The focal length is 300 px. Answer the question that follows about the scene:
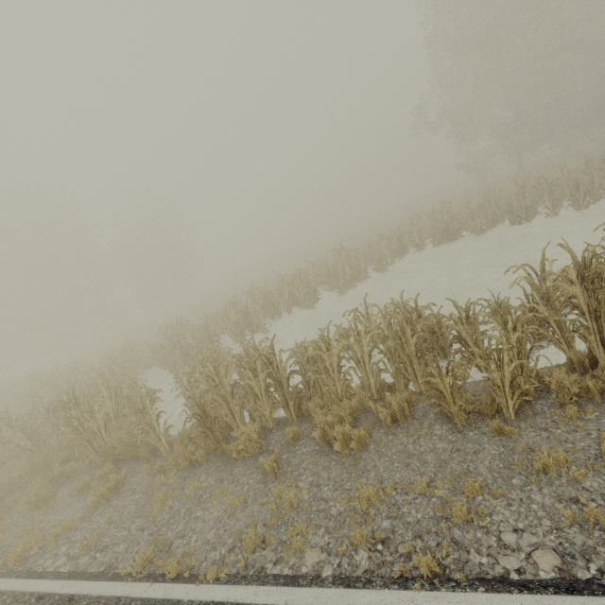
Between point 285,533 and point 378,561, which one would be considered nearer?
point 378,561

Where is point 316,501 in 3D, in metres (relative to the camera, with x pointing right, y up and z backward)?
(0.19, -2.82, -4.29)

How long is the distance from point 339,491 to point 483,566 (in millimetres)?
1863

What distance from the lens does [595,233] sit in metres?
11.2

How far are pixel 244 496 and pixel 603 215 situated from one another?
16.5m

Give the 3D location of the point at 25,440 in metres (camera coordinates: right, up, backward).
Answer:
(-7.72, -3.83, -8.41)

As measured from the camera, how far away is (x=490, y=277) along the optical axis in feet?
37.2

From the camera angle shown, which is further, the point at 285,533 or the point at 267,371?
the point at 267,371

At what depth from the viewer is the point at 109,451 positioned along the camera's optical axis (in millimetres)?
7566

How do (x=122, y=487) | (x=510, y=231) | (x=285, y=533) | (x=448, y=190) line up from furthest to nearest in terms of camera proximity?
(x=448, y=190) > (x=510, y=231) > (x=122, y=487) > (x=285, y=533)

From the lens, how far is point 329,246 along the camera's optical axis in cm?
3400

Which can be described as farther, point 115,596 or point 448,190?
point 448,190

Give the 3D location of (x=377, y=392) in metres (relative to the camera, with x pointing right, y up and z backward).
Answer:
(1.54, -1.85, -6.21)

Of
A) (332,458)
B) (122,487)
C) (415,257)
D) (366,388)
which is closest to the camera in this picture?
(332,458)

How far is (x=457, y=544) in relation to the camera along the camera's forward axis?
313 cm

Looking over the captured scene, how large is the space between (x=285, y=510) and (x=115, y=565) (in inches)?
109

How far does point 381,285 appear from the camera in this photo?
15.5 metres

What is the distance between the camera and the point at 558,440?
12.3 feet

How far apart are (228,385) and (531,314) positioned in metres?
5.61

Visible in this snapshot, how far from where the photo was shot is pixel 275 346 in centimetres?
1297
